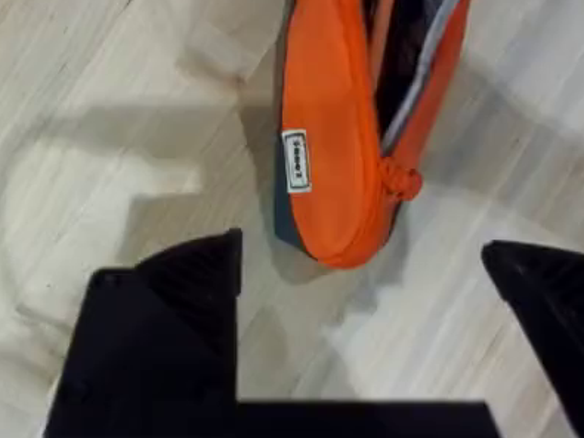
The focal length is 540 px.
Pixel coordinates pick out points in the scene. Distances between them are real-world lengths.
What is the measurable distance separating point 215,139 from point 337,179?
0.095 meters

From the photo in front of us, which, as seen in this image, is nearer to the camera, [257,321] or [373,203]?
[373,203]

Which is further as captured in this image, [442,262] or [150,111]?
[442,262]

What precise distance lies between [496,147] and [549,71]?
0.068 meters

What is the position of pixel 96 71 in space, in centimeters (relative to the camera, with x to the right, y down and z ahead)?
(-12.5, -9.4, 33.4)

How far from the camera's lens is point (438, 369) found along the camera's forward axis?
0.397 m

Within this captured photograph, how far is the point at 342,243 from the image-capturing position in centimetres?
30.9

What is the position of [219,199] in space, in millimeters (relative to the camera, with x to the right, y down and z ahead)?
(-48, -13, 356)

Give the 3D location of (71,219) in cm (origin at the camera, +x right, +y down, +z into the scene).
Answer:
(-14.1, 0.1, 33.4)

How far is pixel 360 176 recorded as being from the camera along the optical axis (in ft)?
0.944

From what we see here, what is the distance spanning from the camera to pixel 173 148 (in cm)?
34.7

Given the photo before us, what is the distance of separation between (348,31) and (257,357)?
0.215 metres

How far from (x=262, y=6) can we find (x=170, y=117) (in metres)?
0.096

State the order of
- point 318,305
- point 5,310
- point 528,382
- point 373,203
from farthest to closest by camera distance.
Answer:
1. point 528,382
2. point 318,305
3. point 5,310
4. point 373,203

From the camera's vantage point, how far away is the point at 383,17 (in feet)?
1.101

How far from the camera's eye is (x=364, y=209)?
11.39 inches

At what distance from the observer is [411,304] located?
39.0 cm

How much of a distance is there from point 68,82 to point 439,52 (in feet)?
0.732

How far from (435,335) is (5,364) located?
0.957ft

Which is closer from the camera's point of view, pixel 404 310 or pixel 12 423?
pixel 12 423

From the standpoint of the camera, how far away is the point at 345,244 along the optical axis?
1.010 feet

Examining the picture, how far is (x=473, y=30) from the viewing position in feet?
1.284

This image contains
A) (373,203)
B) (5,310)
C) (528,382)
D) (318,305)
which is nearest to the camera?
(373,203)
